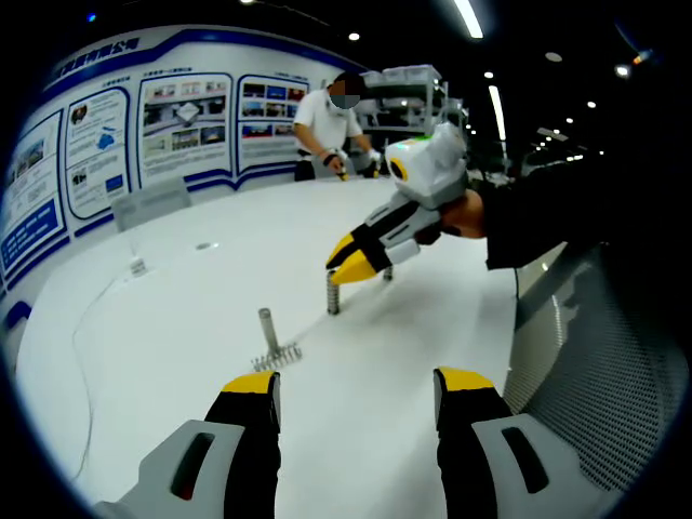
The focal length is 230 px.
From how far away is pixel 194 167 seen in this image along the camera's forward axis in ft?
5.350

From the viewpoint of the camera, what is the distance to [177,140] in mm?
1372

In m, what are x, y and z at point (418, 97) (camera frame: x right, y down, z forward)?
(0.830, -2.081, 2.199)

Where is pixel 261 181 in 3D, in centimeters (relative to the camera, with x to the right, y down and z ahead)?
(-103.0, -95.7, 233.0)

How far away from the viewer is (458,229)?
247 mm

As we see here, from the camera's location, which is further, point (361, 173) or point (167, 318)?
point (361, 173)

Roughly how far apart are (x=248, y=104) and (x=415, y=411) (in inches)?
105.03

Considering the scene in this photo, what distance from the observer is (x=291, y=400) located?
17.5cm

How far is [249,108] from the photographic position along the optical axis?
1805 mm

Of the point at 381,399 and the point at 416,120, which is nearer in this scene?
the point at 381,399

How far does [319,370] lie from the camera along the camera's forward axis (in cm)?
20.9

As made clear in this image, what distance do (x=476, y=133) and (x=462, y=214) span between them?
4680 millimetres

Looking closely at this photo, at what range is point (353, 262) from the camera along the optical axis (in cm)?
23.3

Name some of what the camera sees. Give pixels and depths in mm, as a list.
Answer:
- bare pin (267,328): 198 mm

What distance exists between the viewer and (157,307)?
258mm

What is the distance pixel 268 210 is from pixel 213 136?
1.760 m

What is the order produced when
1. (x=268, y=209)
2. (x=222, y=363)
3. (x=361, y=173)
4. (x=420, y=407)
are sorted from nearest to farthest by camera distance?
(x=420, y=407)
(x=222, y=363)
(x=268, y=209)
(x=361, y=173)

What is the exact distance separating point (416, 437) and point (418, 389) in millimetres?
51
